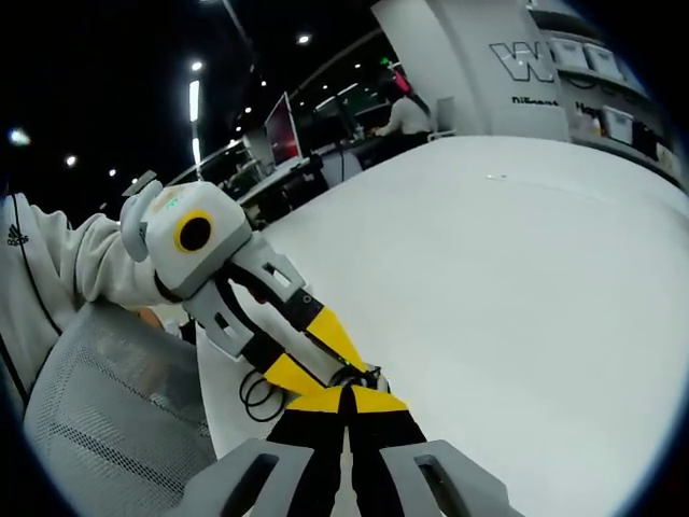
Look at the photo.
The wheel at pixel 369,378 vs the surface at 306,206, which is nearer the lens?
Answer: Closer: the wheel at pixel 369,378
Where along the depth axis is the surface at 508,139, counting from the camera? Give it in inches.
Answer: Estimated at 23.4 in.
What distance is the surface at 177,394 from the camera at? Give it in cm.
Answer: Somewhere near 21.3 cm.
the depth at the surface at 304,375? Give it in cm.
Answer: 12.6 cm, roughly.
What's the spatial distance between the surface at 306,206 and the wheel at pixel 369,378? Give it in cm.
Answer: It comes to 56.5 cm.
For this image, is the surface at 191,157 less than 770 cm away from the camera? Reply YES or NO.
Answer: YES
